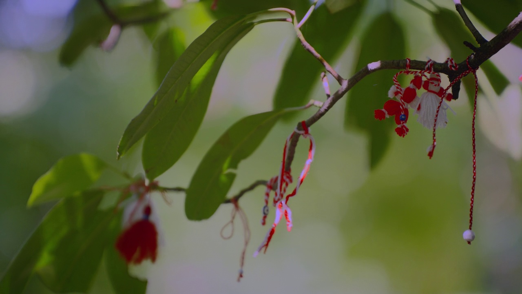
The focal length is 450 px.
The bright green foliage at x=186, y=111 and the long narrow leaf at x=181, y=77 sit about 75 millimeters from each other.
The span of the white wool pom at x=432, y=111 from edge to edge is 23 millimeters.
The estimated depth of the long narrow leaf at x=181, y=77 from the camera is 313 millimeters.
